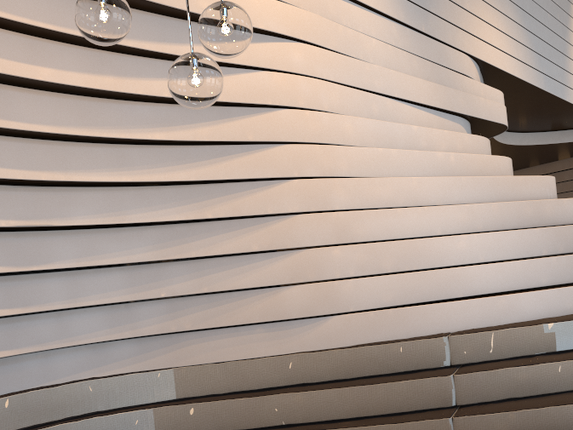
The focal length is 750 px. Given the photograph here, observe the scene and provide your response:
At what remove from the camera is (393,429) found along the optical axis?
356 cm

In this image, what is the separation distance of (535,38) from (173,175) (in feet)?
17.4

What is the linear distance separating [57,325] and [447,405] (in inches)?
76.4

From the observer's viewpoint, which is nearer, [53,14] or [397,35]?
[53,14]

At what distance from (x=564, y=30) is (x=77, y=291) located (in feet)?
22.9

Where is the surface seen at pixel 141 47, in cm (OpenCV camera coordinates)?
(-62, -72, 330)

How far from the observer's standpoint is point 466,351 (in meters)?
3.91

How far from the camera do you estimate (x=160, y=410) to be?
368cm

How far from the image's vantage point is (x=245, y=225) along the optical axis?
148 inches

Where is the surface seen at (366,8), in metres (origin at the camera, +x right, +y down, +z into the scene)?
(0.49, -1.25, 4.67)

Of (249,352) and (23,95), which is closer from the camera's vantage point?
(23,95)

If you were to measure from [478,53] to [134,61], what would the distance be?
3642mm

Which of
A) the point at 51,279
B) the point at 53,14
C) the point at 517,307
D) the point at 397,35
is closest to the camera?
the point at 53,14

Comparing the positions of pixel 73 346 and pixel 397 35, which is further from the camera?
pixel 397 35

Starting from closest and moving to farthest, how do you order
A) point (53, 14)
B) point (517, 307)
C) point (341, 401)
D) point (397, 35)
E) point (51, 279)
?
point (53, 14), point (51, 279), point (341, 401), point (517, 307), point (397, 35)

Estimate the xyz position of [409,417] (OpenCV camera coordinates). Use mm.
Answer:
(606, 1001, 3636)

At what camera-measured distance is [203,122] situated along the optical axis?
11.8 ft

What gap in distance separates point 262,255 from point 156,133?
0.82 m

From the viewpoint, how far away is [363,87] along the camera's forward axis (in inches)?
175

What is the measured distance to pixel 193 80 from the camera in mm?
2237

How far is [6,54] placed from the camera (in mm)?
2865

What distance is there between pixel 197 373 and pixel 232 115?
1296 mm

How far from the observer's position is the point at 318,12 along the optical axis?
420 cm
